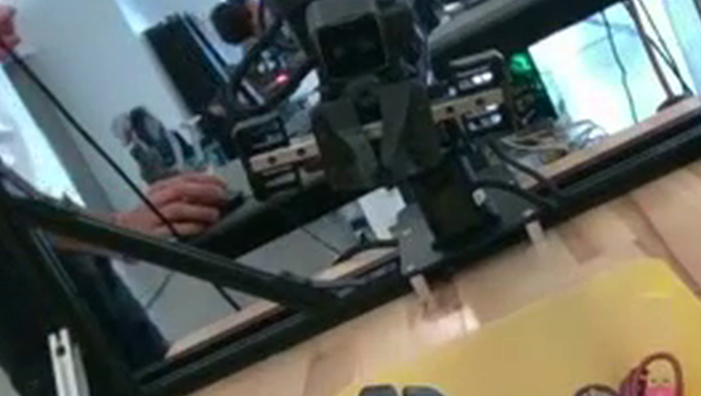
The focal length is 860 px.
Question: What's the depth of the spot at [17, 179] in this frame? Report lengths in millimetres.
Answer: That's 768 millimetres.

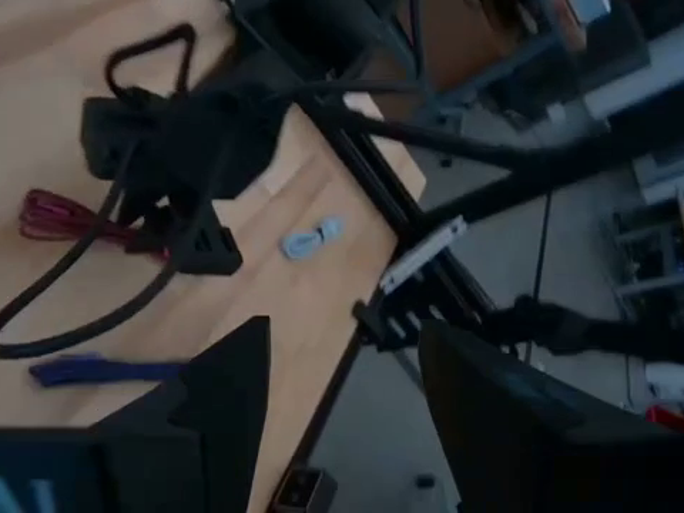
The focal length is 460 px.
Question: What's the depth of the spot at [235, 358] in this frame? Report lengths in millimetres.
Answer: That's 78 millimetres.

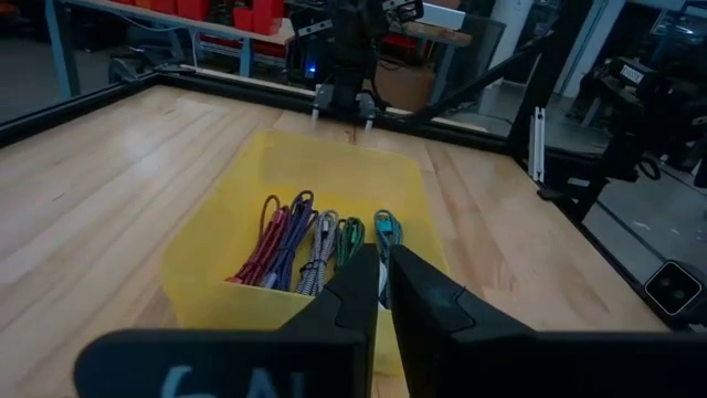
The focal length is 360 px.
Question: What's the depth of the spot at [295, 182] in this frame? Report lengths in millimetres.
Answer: That's 427 millimetres.

